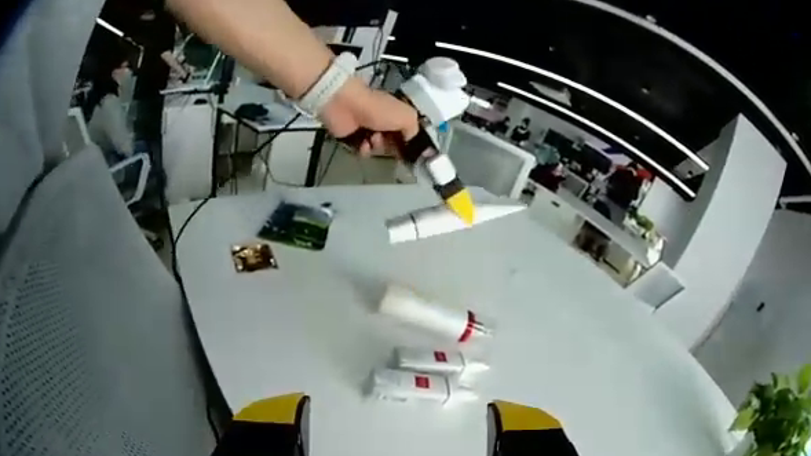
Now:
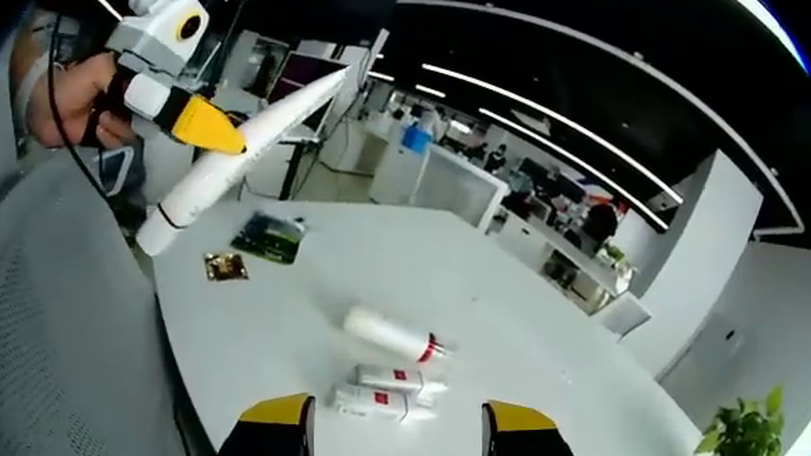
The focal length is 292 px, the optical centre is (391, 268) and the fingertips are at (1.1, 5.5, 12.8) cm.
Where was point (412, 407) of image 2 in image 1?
[454, 389]
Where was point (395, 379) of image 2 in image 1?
[436, 361]
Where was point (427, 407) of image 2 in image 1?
[469, 388]
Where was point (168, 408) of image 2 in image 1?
[201, 402]
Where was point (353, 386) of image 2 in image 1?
[392, 371]
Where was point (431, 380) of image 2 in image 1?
[472, 361]
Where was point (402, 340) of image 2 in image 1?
[441, 321]
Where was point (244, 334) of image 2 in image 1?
[276, 323]
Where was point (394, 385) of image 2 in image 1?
[435, 367]
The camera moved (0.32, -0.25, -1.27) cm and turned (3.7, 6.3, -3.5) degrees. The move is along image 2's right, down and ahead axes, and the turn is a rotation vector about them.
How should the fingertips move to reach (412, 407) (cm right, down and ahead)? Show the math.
In image 1: (454, 389)
Lens distortion: small
Corrected for the turn = (454, 389) rotated by (-3.7, -6.3, 3.5) degrees = (414, 412)
Disparity in y = 412 − 407 = 5 px, too small to triangulate
Depth ≈ 29.5 cm
Right of the camera ≈ 2.3 cm
Down from the camera ≈ 15.3 cm
From the fingertips = (right, down, depth) − fingertips = (2.3, 15.3, 29.5) − (1.1, 5.5, 12.8) = (1.2, 9.8, 16.7) cm
Would closing now pinch that exact spot? no
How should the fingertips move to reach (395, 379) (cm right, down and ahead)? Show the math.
In image 1: (436, 361)
Lens distortion: small
Corrected for the turn = (436, 361) rotated by (-3.7, -6.3, 3.5) degrees = (398, 383)
Disparity in y = 383 − 379 = 4 px, too small to triangulate
Depth ≈ 31.7 cm
Right of the camera ≈ 0.5 cm
Down from the camera ≈ 12.7 cm
From the fingertips = (right, down, depth) − fingertips = (0.5, 12.7, 31.7) − (1.1, 5.5, 12.8) = (-0.6, 7.2, 18.9) cm
Would closing now pinch that exact spot? no
